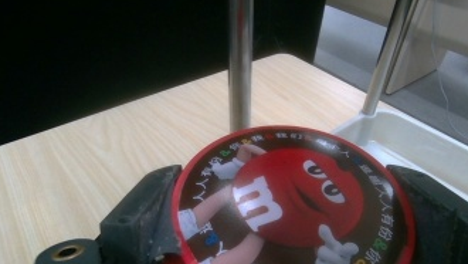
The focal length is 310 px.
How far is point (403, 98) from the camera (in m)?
1.691
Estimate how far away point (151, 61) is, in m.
0.868
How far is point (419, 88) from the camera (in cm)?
176.8
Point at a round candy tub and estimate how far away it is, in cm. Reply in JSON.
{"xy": [292, 220], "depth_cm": 7.8}
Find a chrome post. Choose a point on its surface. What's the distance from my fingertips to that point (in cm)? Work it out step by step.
Where the fingertips would meet: pixel (279, 181), depth ≈ 11.2 cm
Chrome post: pixel (240, 60), depth ≈ 15.1 cm
Ahead = object depth − fingertip depth = 15.1 − 11.2 = 3.9 cm
Right of the fingertips ≈ -1.6 cm
Down from the fingertips ≈ -5.7 cm
Total distance = √(ahead² + right² + down²) = √(3.9² + (-1.6)² + (-5.7)²) = 7.1 cm
